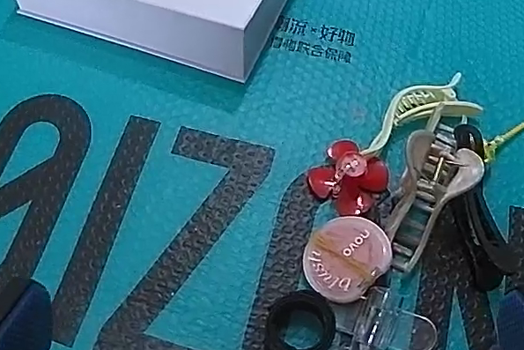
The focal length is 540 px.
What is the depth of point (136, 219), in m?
0.347
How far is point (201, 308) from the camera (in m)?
0.318
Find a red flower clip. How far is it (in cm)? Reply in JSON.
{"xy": [352, 180], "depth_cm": 34.5}
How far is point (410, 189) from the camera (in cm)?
32.2
